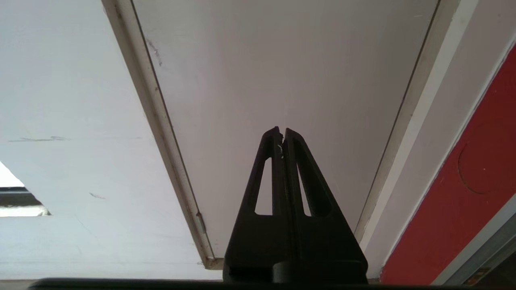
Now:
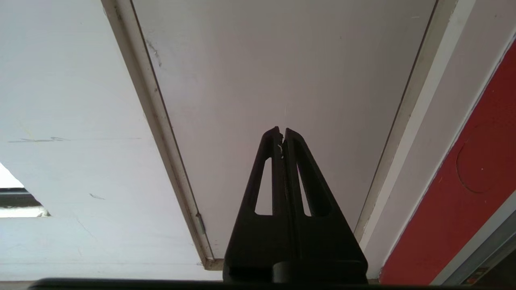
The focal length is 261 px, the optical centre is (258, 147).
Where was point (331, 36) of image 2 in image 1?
[333, 35]
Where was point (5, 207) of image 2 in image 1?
[6, 206]
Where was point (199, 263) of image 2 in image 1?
[199, 262]
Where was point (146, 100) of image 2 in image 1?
[146, 99]
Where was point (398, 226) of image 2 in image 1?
[399, 227]
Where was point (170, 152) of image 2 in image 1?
[171, 151]
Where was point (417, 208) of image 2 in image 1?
[417, 208]
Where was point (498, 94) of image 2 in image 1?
[500, 94]
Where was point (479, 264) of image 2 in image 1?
[480, 265]
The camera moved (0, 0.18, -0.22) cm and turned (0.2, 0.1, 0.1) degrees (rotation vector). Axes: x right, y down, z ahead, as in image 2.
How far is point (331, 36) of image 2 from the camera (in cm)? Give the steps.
In image 1: (333, 35)
Lens distortion: small
With the camera's turn undone = (333, 35) rotated by (-0.2, -0.1, -0.1) degrees = (332, 36)
Disparity in x = 332 − 331 = 1 px, too small to triangulate
Estimated depth ≈ 45.9 cm
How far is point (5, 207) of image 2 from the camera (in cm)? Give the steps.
In image 1: (6, 206)
Lens distortion: small
With the camera's turn undone = (6, 206) rotated by (-0.2, -0.1, -0.1) degrees = (5, 208)
Disparity in y = 208 − 207 = 1 px, too small to triangulate
Estimated depth ≈ 80.9 cm
